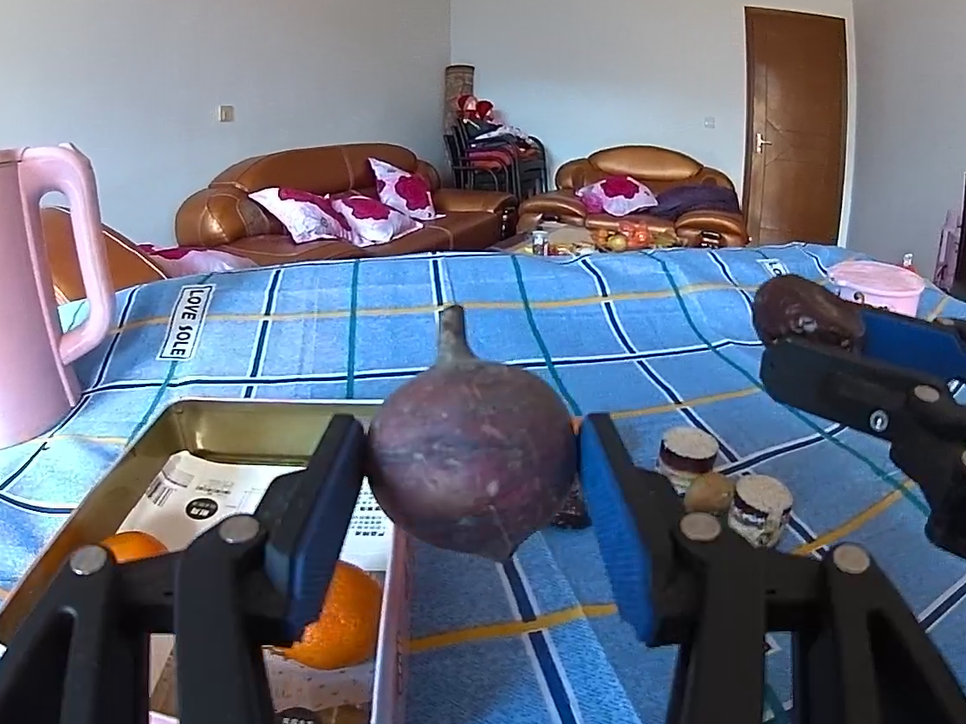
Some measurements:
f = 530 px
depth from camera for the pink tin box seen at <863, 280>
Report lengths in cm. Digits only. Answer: 38.7
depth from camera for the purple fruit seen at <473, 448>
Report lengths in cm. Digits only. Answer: 10.1
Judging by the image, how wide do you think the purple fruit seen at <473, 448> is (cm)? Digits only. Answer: 4.3
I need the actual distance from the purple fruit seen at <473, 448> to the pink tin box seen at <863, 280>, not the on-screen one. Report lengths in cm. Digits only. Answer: 46.1
